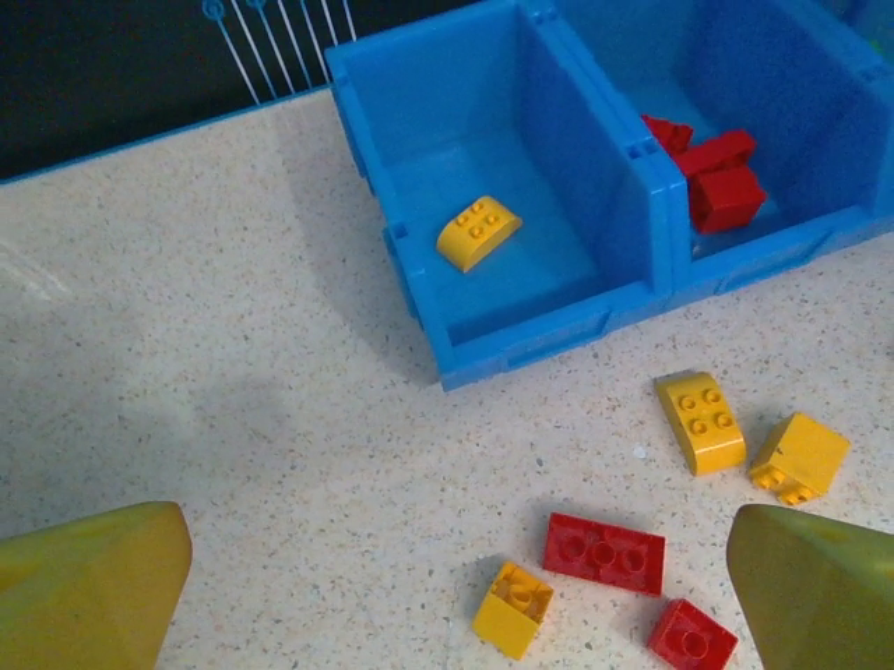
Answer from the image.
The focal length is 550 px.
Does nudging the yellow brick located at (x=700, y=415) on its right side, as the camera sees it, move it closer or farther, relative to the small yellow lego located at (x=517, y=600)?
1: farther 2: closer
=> 2
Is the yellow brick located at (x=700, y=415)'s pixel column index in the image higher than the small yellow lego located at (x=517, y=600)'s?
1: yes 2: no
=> 1
